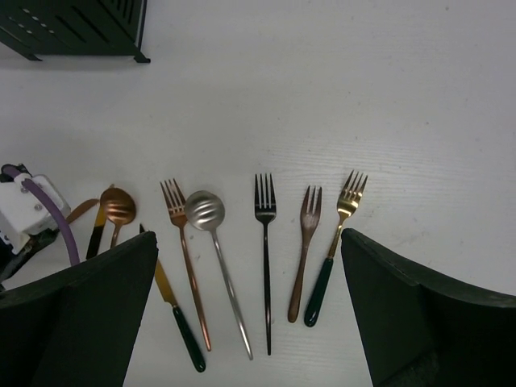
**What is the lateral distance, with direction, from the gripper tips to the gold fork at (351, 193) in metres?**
Right: 0.117 metres.

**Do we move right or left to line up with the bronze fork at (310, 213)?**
Right.

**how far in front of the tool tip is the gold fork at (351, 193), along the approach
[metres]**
Roughly 0.168 metres.

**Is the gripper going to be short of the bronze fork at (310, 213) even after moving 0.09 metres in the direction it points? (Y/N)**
Y.

